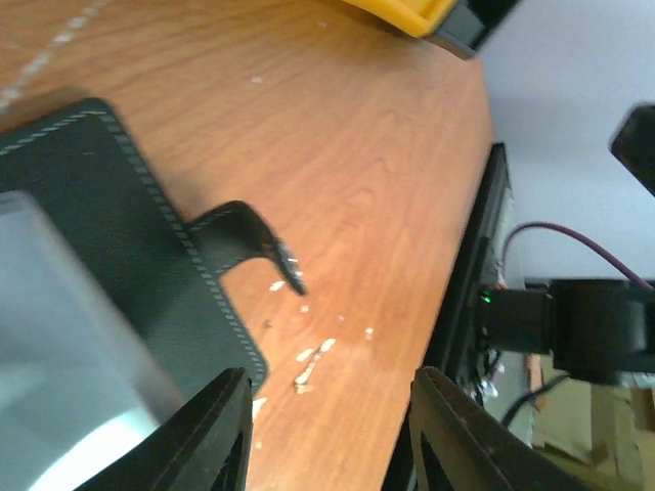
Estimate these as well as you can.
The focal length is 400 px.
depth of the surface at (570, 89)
20.3 inches
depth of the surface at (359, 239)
8.6 inches
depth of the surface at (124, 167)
4.0 inches
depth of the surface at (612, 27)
18.1 inches
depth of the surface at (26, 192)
3.3 inches
